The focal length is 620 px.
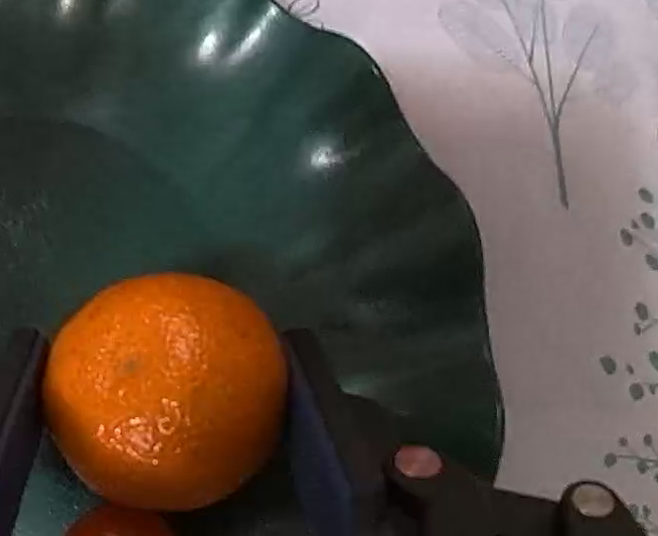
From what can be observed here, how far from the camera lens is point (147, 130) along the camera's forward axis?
150 mm

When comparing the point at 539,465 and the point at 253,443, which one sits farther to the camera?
the point at 539,465

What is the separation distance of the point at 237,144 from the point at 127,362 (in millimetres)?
71

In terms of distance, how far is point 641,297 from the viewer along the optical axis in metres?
0.167

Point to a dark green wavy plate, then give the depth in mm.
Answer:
(60,54), 150 mm

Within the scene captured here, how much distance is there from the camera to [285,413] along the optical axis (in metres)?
0.111

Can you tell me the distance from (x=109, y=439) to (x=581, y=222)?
141mm

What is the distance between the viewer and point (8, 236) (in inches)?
5.33

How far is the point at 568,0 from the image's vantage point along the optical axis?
204mm

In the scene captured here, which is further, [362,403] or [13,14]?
[13,14]

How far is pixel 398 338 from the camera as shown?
134mm

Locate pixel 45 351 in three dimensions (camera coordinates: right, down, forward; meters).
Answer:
(-0.053, 0.017, 0.107)

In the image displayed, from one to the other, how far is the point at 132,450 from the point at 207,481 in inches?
0.56

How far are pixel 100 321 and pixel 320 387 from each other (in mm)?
40

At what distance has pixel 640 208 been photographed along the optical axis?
0.582 feet

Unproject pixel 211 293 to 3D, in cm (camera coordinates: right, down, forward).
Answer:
(-2.1, 0.5, 10.9)

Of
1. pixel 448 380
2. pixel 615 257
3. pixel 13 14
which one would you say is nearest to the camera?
pixel 448 380

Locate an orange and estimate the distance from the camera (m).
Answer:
(162, 388), 0.096 m

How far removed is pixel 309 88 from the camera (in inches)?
5.83
